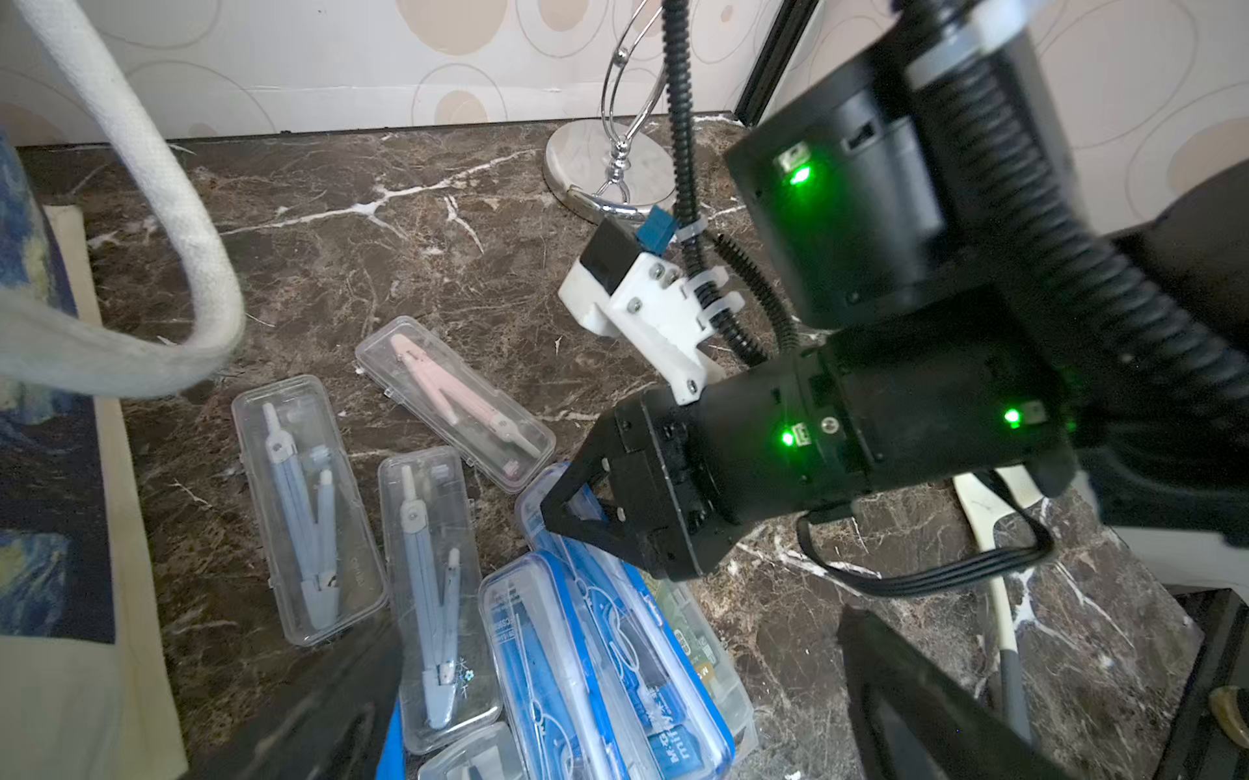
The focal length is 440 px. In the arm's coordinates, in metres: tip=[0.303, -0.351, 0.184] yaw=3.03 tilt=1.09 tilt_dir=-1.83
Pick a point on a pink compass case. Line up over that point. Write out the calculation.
Pink compass case: at (458, 398)
Where the gripper would land: (538, 675)
Offset right in the picture ≈ -0.065 m
Offset up in the picture ≈ 0.146 m
Picture right, in the arm's axes = (cos(yaw), sin(yaw)) = (cos(3.03), sin(3.03)) = (-0.994, 0.111)
Picture up, in the arm's axes = (-sin(yaw), cos(yaw)) = (-0.111, -0.994)
Move = offset right × picture right + offset up × picture up = -0.065 × (-0.994, 0.111) + 0.146 × (-0.111, -0.994) = (0.048, -0.152) m
Target = tip + move = (0.303, -0.351) + (0.048, -0.152) = (0.351, -0.503) m
Length of the move = √(0.048² + (-0.152)²) = 0.159 m
Already lined up (within 0.02 m)? 0.159 ≥ 0.02, so no
